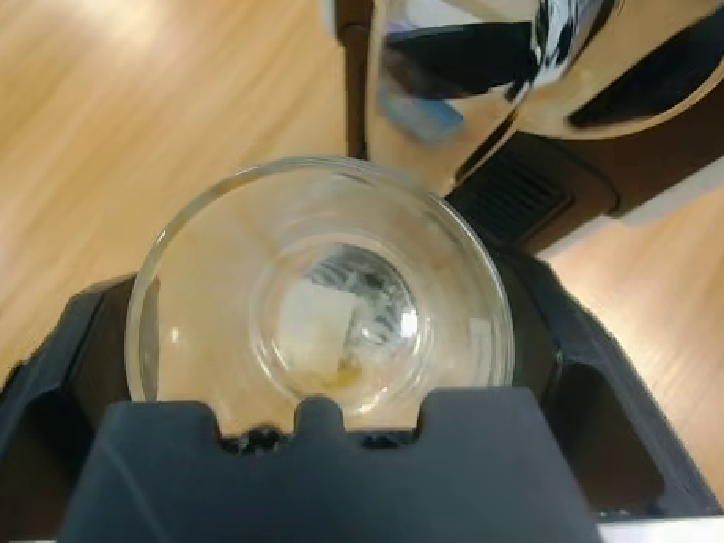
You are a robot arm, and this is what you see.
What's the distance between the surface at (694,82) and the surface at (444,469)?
68 mm.
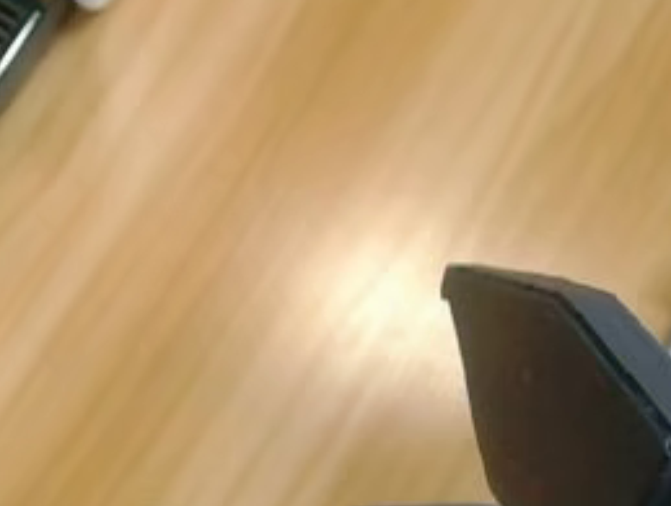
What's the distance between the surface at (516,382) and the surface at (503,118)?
263 mm.
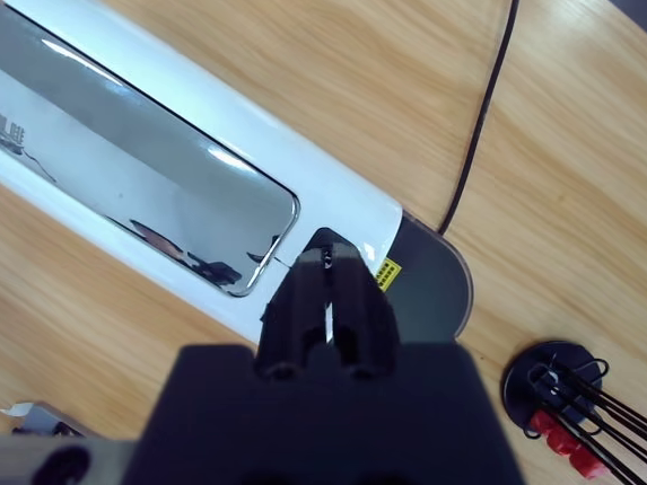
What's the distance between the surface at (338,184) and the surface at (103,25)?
116 mm.
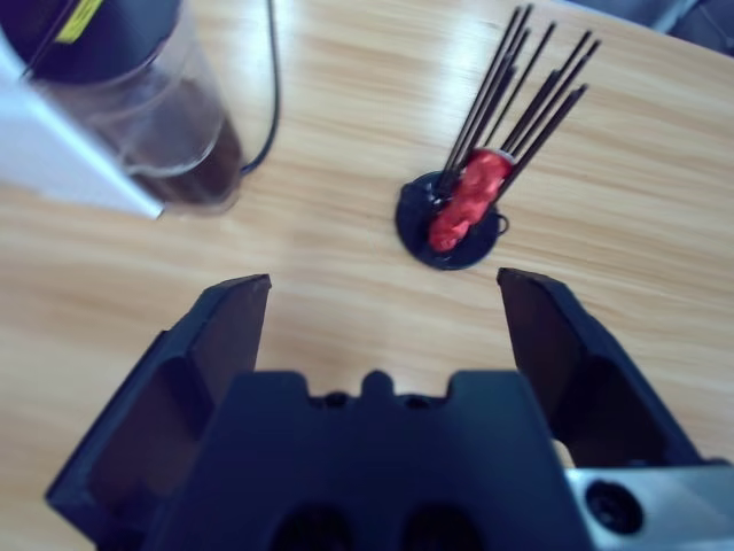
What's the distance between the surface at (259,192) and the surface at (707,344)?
499 mm.
